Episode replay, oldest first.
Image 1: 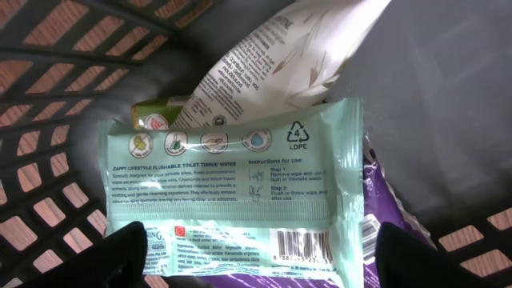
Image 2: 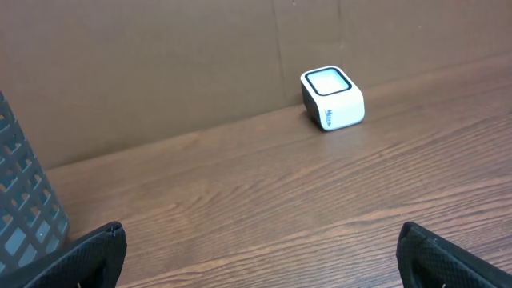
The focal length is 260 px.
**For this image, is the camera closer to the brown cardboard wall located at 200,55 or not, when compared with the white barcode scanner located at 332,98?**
No.

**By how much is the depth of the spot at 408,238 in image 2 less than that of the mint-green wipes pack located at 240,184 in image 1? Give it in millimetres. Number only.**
34

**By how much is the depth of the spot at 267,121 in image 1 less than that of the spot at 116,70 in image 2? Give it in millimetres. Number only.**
443

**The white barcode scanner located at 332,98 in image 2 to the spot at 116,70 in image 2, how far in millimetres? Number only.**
454

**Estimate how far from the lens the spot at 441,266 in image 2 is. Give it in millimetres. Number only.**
67

